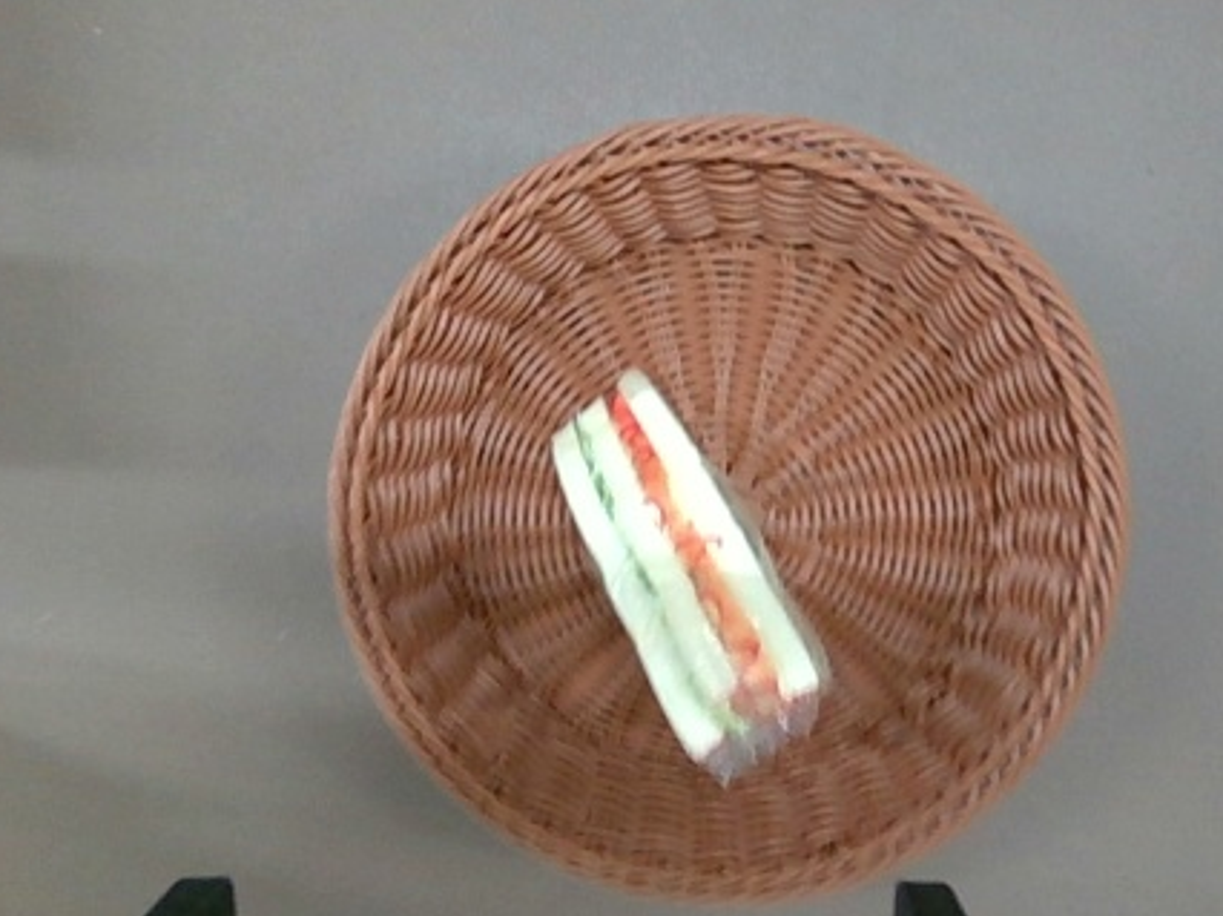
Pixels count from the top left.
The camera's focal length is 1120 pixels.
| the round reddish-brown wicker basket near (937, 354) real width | 11.5in |
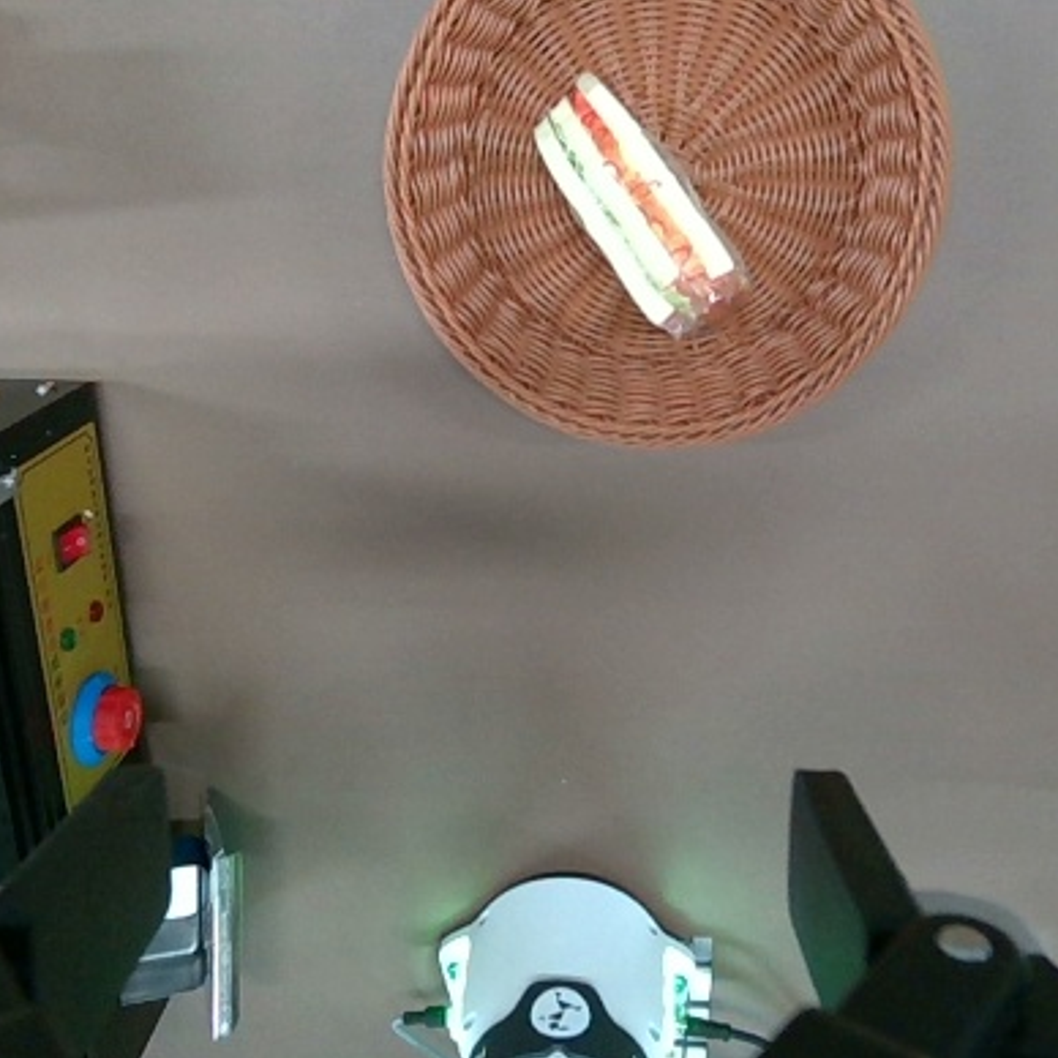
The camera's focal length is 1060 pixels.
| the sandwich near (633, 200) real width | 2.0in |
